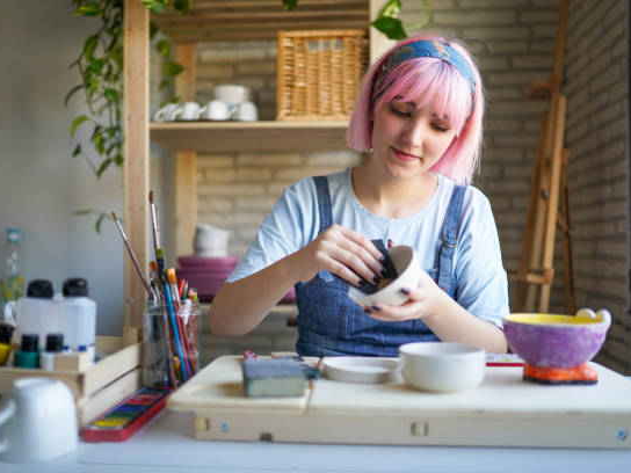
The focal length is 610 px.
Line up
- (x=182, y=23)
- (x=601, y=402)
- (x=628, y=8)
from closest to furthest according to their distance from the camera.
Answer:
(x=601, y=402) → (x=628, y=8) → (x=182, y=23)

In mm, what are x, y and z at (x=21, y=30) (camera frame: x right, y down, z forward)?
(-1279, -895, 2643)

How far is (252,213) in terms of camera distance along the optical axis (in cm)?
280

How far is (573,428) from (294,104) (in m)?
1.65

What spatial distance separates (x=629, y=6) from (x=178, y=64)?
1.70m

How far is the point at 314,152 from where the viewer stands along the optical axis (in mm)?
2783

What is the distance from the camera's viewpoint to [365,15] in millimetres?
2365

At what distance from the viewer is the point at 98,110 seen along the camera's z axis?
104 inches

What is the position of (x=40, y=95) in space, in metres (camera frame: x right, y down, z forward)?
(-1.20, -0.61, 2.65)

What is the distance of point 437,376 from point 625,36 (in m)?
1.86

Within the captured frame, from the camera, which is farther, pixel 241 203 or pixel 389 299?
pixel 241 203

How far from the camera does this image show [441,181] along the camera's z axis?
57.8 inches

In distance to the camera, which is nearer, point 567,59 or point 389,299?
point 389,299

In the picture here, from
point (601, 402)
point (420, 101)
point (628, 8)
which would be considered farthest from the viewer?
point (628, 8)

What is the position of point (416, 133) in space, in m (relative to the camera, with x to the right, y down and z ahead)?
(0.20, -0.21, 1.22)

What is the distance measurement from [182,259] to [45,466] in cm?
161

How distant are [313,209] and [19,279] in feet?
5.84

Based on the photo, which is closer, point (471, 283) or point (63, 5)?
point (471, 283)

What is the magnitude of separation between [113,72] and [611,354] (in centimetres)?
230

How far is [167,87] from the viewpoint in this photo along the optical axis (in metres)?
2.80

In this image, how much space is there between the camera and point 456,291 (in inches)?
53.8

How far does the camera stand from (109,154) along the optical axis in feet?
8.37

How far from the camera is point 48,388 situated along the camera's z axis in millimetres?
670
